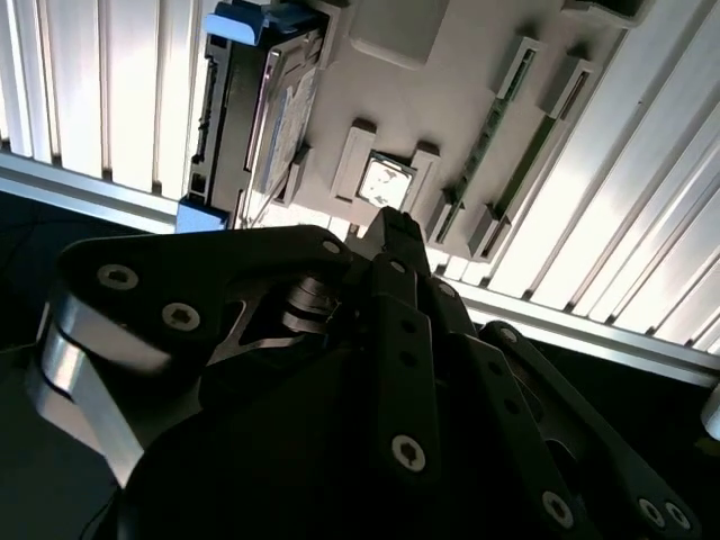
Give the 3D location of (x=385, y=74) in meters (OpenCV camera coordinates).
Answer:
(0.017, -0.125, 0.288)

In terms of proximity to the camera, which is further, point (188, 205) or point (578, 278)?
point (578, 278)

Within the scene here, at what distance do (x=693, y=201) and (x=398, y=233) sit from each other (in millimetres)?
295

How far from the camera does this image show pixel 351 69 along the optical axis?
28.7 centimetres

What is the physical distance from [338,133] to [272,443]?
0.271m

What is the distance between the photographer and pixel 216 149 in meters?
0.172

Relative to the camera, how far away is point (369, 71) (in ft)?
0.943

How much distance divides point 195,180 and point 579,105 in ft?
0.752

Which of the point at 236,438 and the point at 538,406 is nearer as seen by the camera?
the point at 236,438

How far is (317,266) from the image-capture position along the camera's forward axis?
110mm

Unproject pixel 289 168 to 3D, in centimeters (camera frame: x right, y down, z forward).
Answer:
(-4.5, -6.5, 29.0)

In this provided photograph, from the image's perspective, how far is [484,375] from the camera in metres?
0.089

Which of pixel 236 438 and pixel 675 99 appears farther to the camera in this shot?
pixel 675 99

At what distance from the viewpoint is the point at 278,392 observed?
76mm

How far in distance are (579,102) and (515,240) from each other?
11.6cm

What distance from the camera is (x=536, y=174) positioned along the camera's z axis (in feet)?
1.023

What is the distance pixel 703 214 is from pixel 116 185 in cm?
45.1

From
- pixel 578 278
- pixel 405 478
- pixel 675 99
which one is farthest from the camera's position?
pixel 578 278

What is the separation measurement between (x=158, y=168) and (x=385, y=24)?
254mm

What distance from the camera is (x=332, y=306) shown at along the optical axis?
0.385ft

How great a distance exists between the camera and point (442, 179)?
12.70 inches

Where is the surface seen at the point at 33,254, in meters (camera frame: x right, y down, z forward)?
(-1.015, -0.040, 1.373)

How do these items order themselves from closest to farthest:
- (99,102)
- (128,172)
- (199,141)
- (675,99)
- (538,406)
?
(538,406), (199,141), (675,99), (99,102), (128,172)
